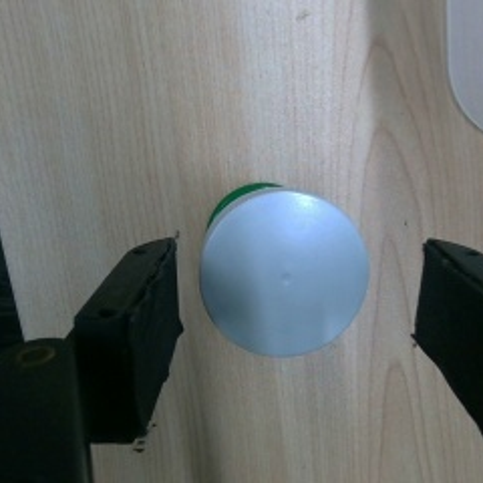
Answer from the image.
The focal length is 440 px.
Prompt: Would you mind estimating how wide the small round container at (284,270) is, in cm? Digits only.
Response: 3.8

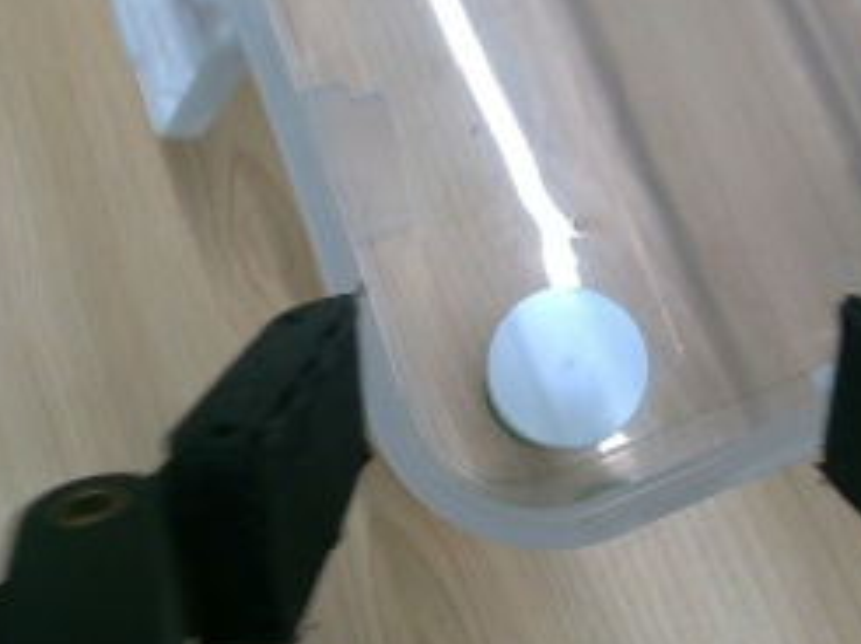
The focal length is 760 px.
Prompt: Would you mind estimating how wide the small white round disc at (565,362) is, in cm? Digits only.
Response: 3.9

